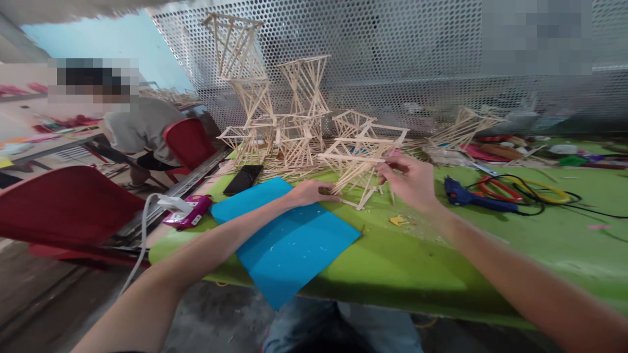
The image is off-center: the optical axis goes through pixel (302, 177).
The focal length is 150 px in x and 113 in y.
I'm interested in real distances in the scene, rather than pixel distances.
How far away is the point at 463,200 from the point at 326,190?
1.006 ft

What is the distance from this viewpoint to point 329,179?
0.46 m

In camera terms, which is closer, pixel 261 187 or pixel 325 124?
pixel 261 187

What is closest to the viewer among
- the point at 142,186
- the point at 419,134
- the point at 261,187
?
the point at 261,187

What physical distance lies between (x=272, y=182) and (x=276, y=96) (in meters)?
0.43

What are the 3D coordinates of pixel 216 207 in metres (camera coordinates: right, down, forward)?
(-0.216, 0.101, 0.386)

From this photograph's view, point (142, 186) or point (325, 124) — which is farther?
point (142, 186)

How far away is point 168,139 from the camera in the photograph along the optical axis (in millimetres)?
1051

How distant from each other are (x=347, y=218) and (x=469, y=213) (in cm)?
26.9

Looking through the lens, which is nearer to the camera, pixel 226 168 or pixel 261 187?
pixel 261 187

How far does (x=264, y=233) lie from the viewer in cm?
32.1

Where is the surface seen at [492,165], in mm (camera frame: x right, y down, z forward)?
(579, -46, 474)

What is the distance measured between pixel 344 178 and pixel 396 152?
347mm

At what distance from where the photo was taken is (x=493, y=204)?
0.34m

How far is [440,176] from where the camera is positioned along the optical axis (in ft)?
1.46

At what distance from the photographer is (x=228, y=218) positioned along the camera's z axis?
354mm

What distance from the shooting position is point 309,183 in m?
0.35

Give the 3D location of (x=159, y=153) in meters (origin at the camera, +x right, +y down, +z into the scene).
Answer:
(-1.060, -0.227, 1.140)

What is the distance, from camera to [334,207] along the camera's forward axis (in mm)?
371

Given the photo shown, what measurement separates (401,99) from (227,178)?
0.80m

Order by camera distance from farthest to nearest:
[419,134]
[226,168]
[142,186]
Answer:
[142,186] > [419,134] > [226,168]

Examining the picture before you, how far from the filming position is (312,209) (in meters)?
0.37

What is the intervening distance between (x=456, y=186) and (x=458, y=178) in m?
0.09
